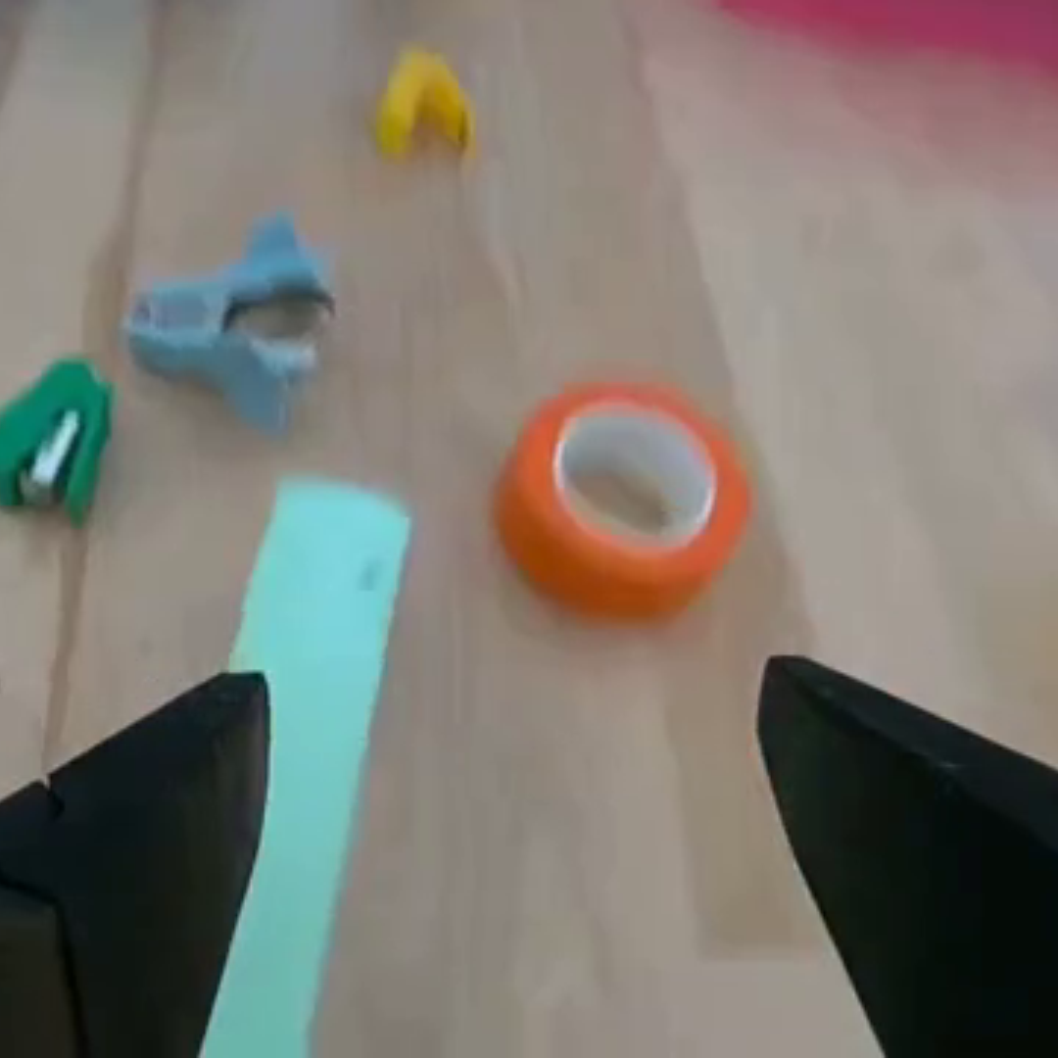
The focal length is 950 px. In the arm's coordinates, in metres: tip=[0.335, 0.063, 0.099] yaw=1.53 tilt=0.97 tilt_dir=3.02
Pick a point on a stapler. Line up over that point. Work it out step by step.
Stapler: at (48, 439)
Spot straight below the gripper: (409, 914)
Error right in the image: about -0.091 m
Error up in the image: about 0.101 m
Image right, in the arm's axes = (cos(yaw), sin(yaw)) = (cos(1.53), sin(1.53)) = (0.041, 0.999)
Image up, in the arm's axes = (-sin(yaw), cos(yaw)) = (-0.999, 0.041)
Move = error right * image right + error up * image up = -0.091 * (0.041, 0.999) + 0.101 * (-0.999, 0.041) = (-0.105, -0.087) m
Target = tip + move = (0.335, 0.063) + (-0.105, -0.087) = (0.230, -0.024) m
Distance to move = sqrt((-0.105)^2 + (-0.087)^2) = 0.136 m
Lined up before the move (within 0.02 m)? 0.136 >= 0.02, so no
